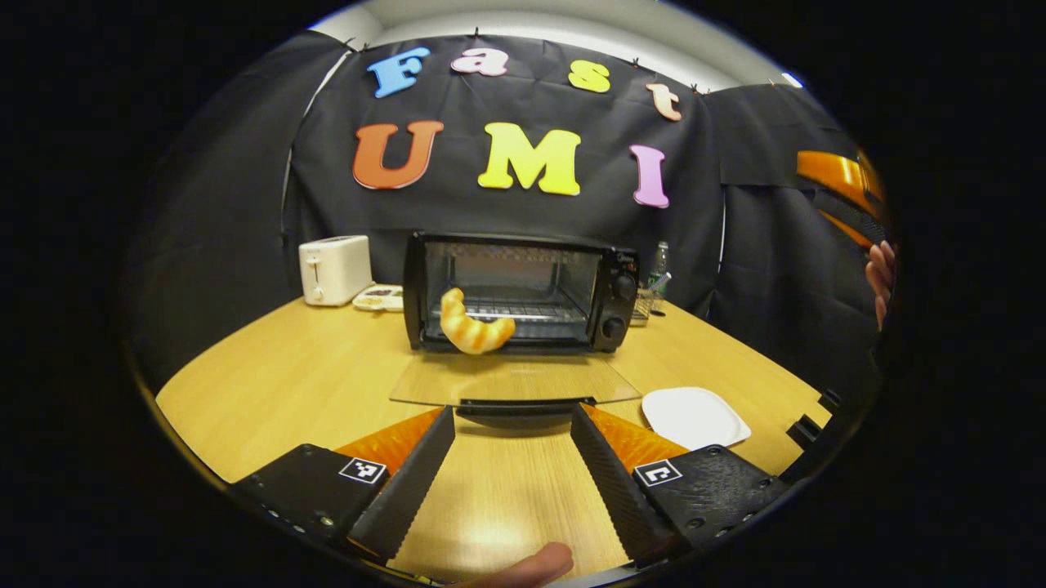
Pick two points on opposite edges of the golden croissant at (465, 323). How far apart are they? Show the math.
True span ≈ 9.5 cm
Edges: (440, 309), (503, 344)
Apparent span = √((503 − 440)² + (344 − 309)²) = 72 px
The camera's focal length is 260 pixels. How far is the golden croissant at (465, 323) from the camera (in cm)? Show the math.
Depth = focal length × true span ÷ apparent span = 260 × 9.5 ÷ 72 = 34.3 cm
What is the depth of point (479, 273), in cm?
51.7
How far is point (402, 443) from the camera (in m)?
0.094
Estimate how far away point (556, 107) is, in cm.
66.6
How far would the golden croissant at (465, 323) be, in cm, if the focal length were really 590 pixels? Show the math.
Depth = focal length × true span ÷ apparent span = 590 × 9.5 ÷ 72 = 77.8 cm
